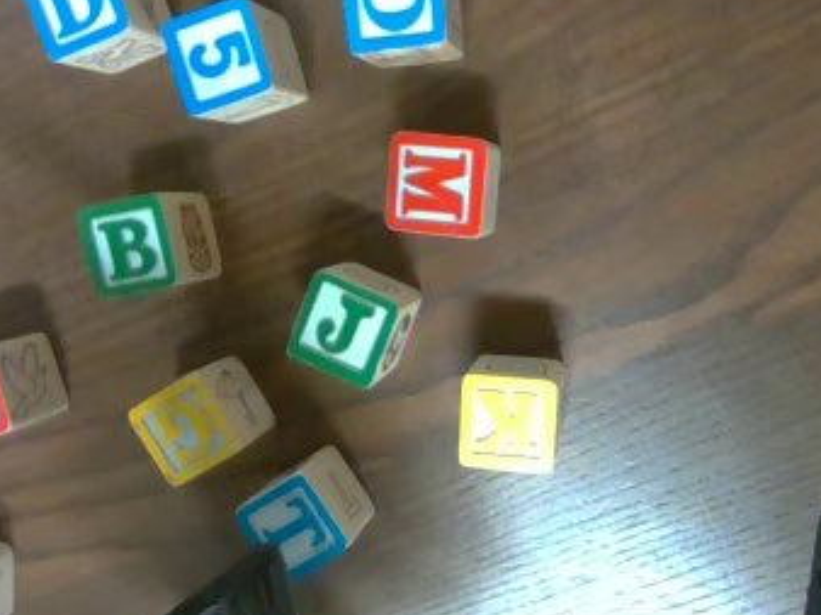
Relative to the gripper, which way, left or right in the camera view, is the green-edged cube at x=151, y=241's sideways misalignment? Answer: left
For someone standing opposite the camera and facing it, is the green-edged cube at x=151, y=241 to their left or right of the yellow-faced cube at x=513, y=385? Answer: right
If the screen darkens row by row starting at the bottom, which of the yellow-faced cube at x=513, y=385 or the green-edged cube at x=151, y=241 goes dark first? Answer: the yellow-faced cube
